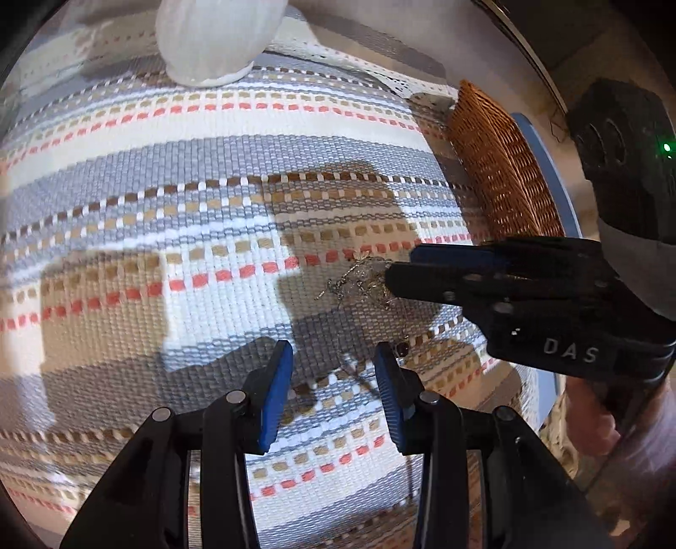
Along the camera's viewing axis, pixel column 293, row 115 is 17 centimetres out.
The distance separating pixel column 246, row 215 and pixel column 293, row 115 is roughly 10 centimetres.
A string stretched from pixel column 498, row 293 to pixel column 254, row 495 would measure 16 centimetres.
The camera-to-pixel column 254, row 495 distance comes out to 10 centimetres.
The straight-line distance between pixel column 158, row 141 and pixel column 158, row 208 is 5 centimetres.
